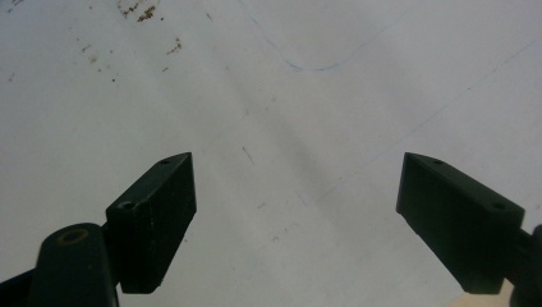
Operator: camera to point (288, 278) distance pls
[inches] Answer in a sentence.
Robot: It's 8.3 in away.
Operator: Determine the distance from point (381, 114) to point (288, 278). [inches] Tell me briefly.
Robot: Best guess: 5.5 in.
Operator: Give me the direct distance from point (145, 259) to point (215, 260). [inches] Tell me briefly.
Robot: Around 6.1 in, point to point.
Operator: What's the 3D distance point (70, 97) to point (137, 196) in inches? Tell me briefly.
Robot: roughly 7.7 in
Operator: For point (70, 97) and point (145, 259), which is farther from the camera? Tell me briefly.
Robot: point (70, 97)
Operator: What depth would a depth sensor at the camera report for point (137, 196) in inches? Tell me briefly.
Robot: Roughly 2.8 in from the viewpoint.
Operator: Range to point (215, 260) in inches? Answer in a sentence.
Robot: It's roughly 8.4 in from the lens.
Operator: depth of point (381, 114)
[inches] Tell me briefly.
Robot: 8.0 in or so.
